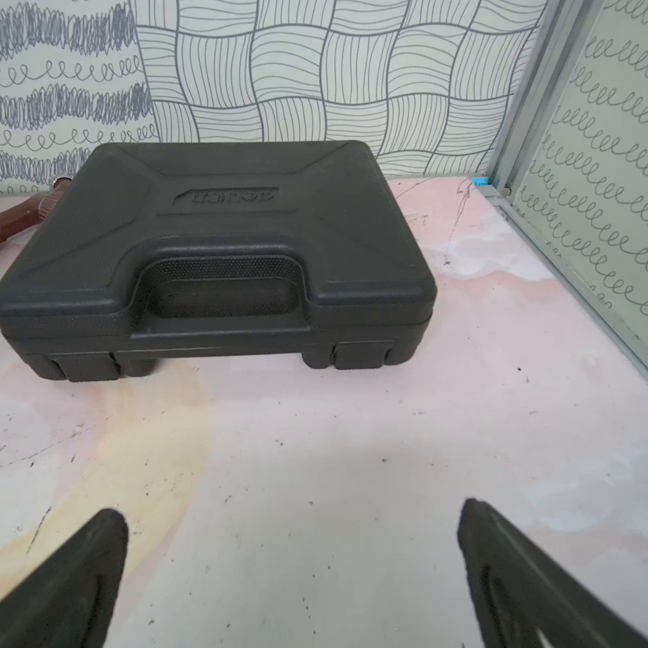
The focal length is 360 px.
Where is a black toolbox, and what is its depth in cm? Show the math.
Position in the image: (198, 248)
Opposite edges: (11, 266), (418, 247)
Span in pixels = √((418 − 11)² + (266 − 247)²) = 407 px
Physical span ≈ 22.4 cm
Depth = focal length × physical span ÷ span in pixels = 360 × 22.4 ÷ 407 = 19.8 cm
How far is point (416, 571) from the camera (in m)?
0.160
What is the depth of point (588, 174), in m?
0.348
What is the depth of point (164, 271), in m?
0.207
